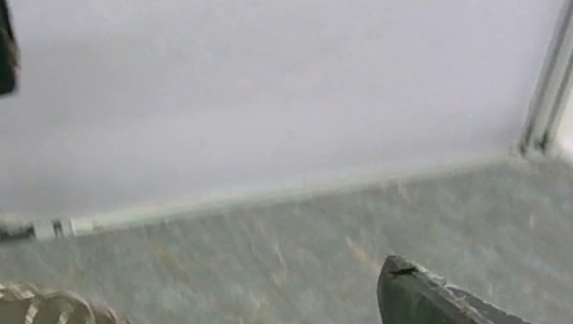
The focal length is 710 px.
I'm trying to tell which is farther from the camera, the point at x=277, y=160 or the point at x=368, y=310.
The point at x=277, y=160.

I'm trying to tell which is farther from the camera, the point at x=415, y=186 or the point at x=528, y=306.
The point at x=415, y=186.

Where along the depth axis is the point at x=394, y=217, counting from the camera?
Roughly 0.80 meters.

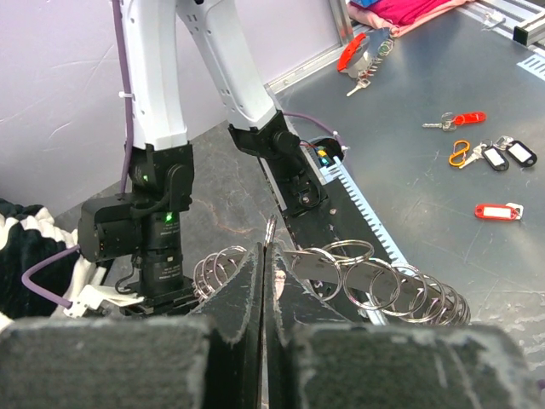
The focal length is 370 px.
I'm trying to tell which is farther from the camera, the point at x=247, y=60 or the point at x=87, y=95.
The point at x=87, y=95.

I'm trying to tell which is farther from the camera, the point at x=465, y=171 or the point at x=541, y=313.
The point at x=465, y=171.

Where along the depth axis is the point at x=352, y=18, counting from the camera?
Roughly 0.88 meters.

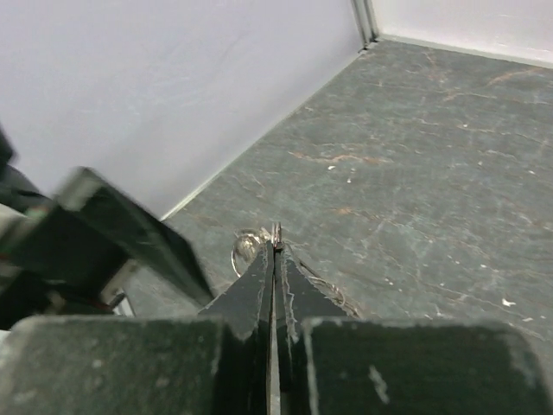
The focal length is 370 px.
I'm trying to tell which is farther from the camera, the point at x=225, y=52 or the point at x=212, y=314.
The point at x=225, y=52.

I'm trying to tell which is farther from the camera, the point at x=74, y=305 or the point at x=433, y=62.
The point at x=433, y=62.

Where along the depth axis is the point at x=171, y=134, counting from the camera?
Roughly 0.71 meters.

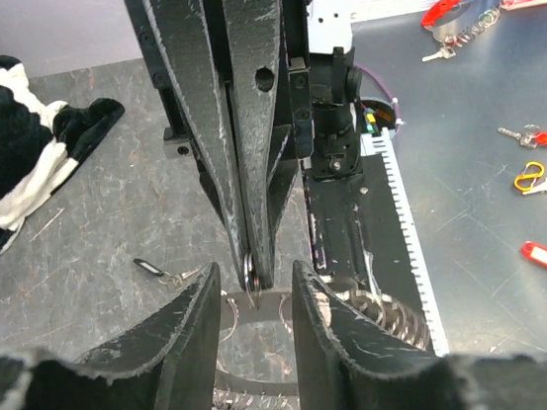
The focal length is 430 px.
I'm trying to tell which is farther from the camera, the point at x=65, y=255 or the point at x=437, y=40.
The point at x=437, y=40.

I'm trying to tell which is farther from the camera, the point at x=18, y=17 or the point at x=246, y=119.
The point at x=18, y=17.

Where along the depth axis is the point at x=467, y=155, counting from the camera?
Roughly 0.60 meters.

